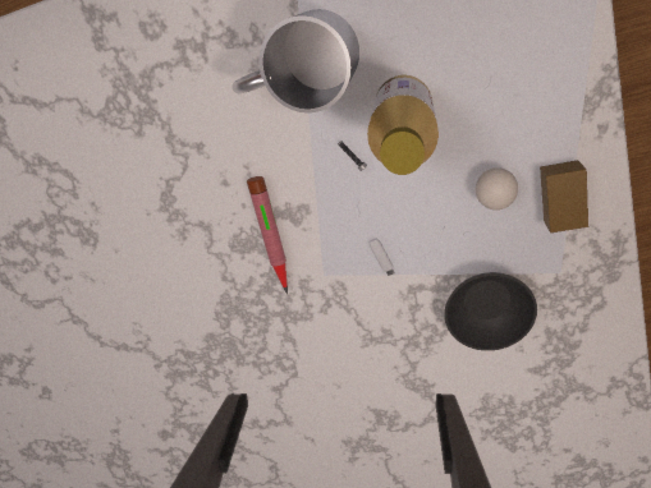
In terms of depth, which comes first from the camera: the plug located at <381, 256> or the ball located at <496, 188>?
A) the plug B) the ball
=> B
In terms of depth, which comes first from the camera: the bottle located at <403, 124> or the bolt located at <352, 156>?
A) the bottle B) the bolt
=> A
In terms of depth, which comes first from the camera: the mug located at <306, 61> or the bowl located at <490, 312>?
A) the mug B) the bowl
=> A
In terms of depth, which comes first from the camera: the point at <13, 330> or the point at <14, 41>?
A) the point at <14, 41> B) the point at <13, 330>
=> A
In terms of depth, which comes first from the camera: the block located at <564, 196> or the point at <386, 300>?
A) the point at <386, 300> B) the block located at <564, 196>
=> B
the depth at the marker located at <267, 226>?
A) 1216 millimetres B) 566 millimetres C) 829 millimetres D) 1784 millimetres
=> B
Give me the range from the camera to the point at <533, 447>.
A) 670 millimetres B) 342 millimetres
=> A
Tell me how far it is between the point at <273, 19> and the ball located at <496, 188>.
A) 132 millimetres B) 248 millimetres C) 464 millimetres
=> B
